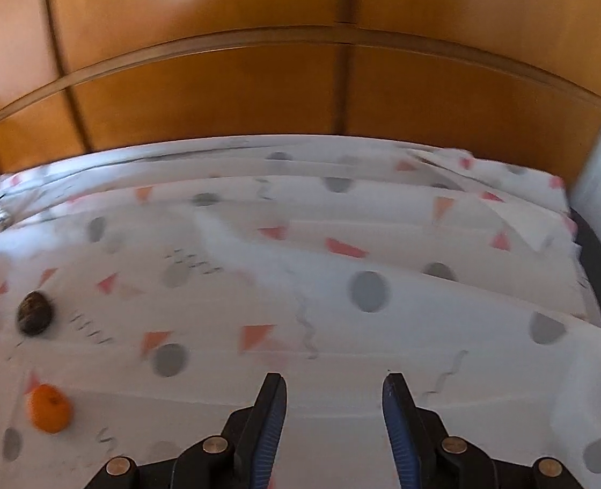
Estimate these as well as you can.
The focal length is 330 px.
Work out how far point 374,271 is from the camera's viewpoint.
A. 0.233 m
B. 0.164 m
A
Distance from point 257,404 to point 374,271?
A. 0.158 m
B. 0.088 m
A
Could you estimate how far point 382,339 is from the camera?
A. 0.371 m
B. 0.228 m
B
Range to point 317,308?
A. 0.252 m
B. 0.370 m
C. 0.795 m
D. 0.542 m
A
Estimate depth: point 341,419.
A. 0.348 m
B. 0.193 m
B
